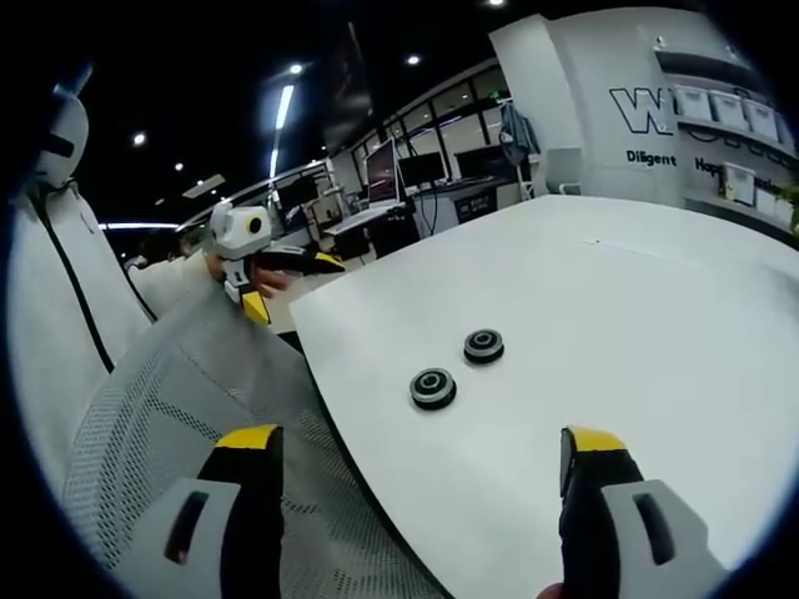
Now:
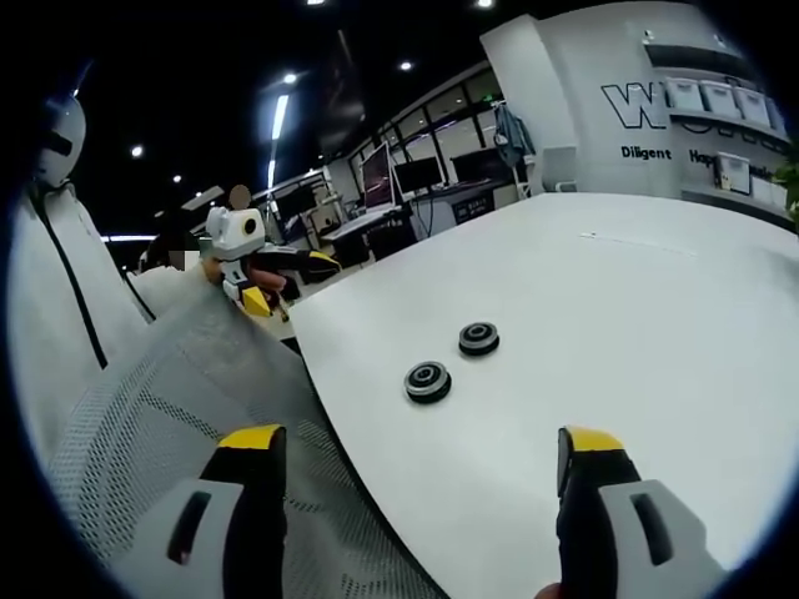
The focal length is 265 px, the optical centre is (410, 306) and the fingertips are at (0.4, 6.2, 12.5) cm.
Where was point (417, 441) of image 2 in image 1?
[423, 447]
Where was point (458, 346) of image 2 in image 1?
[463, 353]
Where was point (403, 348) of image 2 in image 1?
[408, 352]
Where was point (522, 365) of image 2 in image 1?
[526, 371]
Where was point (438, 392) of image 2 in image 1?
[444, 399]
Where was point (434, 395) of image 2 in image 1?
[440, 402]
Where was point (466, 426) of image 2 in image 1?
[471, 432]
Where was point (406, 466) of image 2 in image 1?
[412, 471]
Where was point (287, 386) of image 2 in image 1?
[289, 386]
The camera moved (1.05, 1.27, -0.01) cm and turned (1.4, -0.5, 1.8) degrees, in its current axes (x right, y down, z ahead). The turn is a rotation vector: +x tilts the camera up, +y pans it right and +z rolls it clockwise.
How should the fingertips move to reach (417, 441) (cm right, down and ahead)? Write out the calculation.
In image 1: (423, 447)
Lens distortion: too large to triangulate
Estimated depth ≈ 20.0 cm
Right of the camera ≈ 0.6 cm
Down from the camera ≈ 11.2 cm
From the fingertips = (right, down, depth) - fingertips = (0.6, 11.2, 20.0) - (0.4, 6.2, 12.5) = (0.2, 5.0, 7.5) cm
Between the fingers? no
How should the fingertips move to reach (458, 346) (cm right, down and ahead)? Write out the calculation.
In image 1: (463, 353)
Lens distortion: too large to triangulate
Estimated depth ≈ 28.2 cm
Right of the camera = (x - centre x) × depth / focal length = (458 - 410) × 28.2 / 265 = 5.1 cm
Down from the camera = (y - centre y) × depth / focal length = (346 - 306) × 28.2 / 265 = 4.3 cm
From the fingertips = (right, down, depth) - fingertips = (5.1, 4.3, 28.2) - (0.4, 6.2, 12.5) = (4.7, -1.9, 15.7) cm
Between the fingers? no
